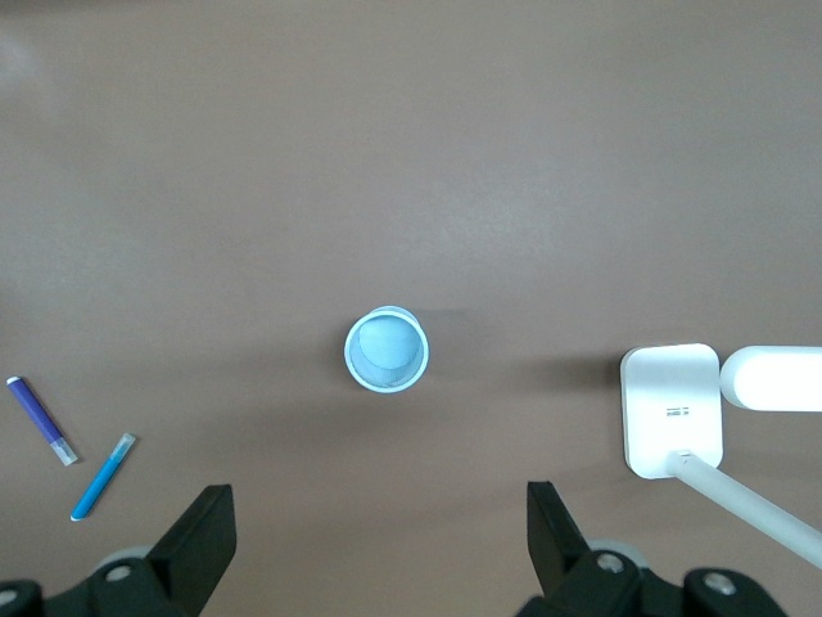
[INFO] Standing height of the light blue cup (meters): 0.079
